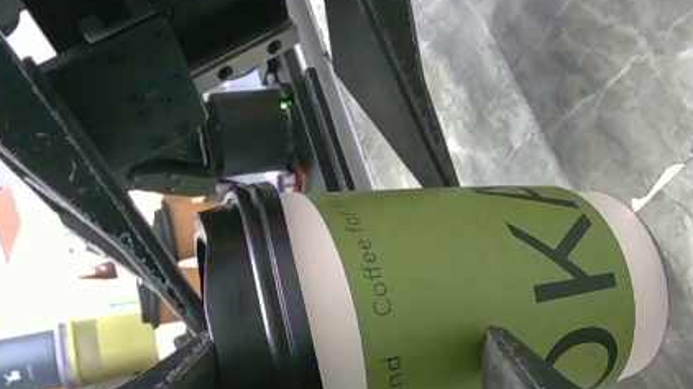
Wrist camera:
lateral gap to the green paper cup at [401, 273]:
Right 0.9 centimeters
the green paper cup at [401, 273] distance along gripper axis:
1.0 centimeters
